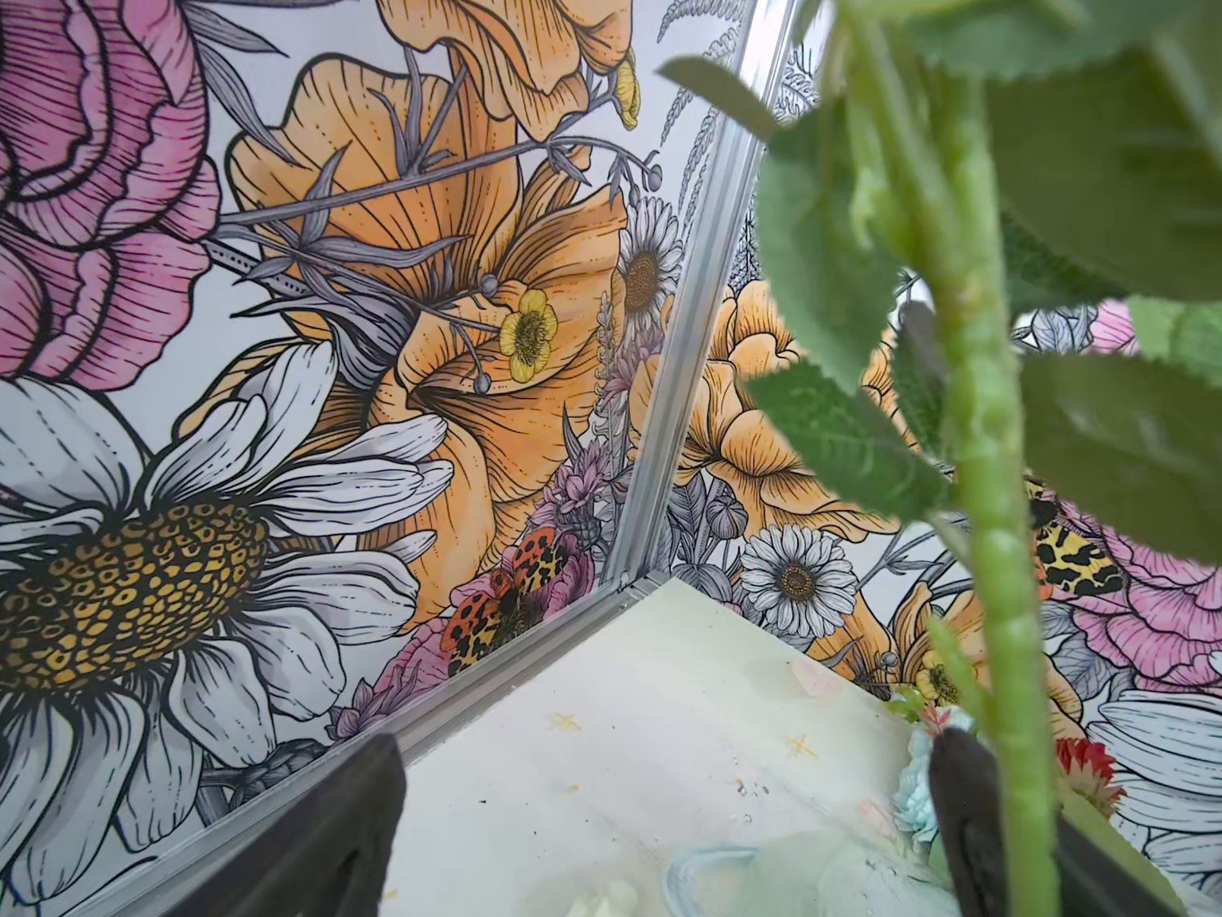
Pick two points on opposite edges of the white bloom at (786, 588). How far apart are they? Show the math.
Physical size ≈ 12.1 cm
Endpoints: (742, 587), (857, 591)
Size in pixels = √((857 − 742)² + (591 − 587)²) = 115 px
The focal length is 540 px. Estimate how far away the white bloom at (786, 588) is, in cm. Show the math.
Distance = focal length × physical size ÷ size in pixels = 540 × 12.1 ÷ 115 = 56.8 cm
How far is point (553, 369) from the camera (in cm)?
43.4
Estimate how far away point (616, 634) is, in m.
0.510
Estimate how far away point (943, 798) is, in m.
0.095
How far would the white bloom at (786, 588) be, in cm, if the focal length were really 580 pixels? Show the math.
Distance = focal length × physical size ÷ size in pixels = 580 × 12.1 ÷ 115 = 61.0 cm
